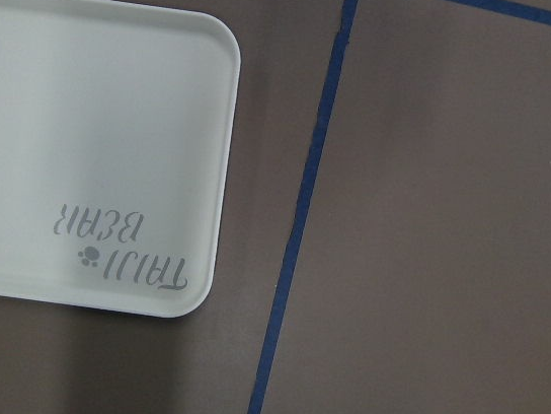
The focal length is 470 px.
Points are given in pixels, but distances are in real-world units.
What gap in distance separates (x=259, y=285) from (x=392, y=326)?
0.353ft

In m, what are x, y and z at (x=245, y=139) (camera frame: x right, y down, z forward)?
(-0.022, -0.050, 0.348)

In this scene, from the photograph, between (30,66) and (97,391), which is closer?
(30,66)

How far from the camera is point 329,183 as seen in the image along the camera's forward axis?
354mm

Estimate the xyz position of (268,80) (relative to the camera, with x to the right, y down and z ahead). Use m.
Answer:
(-0.005, -0.093, 0.344)

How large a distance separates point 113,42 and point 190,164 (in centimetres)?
10.5

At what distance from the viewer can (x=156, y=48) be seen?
338mm

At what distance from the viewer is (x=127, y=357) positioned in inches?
14.26

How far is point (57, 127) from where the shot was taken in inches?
13.47

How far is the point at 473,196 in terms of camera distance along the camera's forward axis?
0.359 metres

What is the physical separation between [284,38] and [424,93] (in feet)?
0.370

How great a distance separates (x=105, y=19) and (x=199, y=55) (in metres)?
0.072

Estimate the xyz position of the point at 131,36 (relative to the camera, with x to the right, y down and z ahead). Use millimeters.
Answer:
(-105, -125, 337)

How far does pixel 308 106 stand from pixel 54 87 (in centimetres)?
18.8

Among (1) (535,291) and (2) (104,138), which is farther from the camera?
(1) (535,291)

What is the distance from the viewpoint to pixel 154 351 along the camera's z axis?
0.362m

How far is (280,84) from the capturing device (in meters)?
0.345

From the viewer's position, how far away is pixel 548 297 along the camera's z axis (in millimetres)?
369

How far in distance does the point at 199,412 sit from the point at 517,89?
0.346m

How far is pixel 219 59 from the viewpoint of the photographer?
33.9 centimetres
